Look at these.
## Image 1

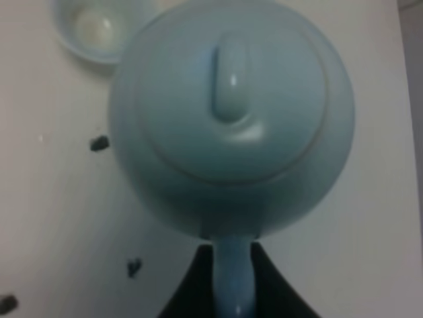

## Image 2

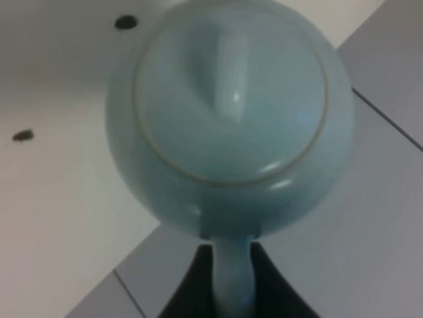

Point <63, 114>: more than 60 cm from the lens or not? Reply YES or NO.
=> NO.
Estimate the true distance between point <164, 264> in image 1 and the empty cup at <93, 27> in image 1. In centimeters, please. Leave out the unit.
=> 15.5
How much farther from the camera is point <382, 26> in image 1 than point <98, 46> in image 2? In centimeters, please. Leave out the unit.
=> 14.6
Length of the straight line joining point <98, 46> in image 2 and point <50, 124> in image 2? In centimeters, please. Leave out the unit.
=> 5.5
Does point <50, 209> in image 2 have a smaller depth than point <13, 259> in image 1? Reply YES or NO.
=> NO.
